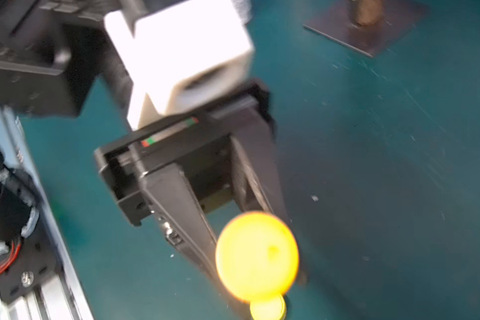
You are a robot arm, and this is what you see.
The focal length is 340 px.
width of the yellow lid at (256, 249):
3 cm.
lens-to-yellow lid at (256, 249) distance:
13 cm.
